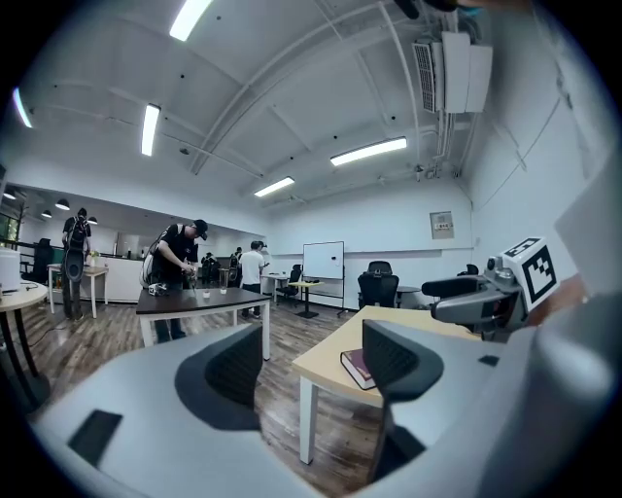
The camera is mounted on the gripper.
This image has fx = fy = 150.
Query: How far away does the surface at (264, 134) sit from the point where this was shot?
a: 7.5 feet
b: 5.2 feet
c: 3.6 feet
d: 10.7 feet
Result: a
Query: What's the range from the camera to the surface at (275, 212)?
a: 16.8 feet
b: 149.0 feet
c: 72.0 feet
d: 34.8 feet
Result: a
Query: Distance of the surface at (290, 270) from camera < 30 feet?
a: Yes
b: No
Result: a
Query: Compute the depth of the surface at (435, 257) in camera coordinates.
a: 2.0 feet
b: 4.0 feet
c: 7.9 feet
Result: c
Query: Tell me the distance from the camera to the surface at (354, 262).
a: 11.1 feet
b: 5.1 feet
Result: a
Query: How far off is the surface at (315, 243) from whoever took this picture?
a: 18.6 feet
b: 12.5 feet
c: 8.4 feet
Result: b
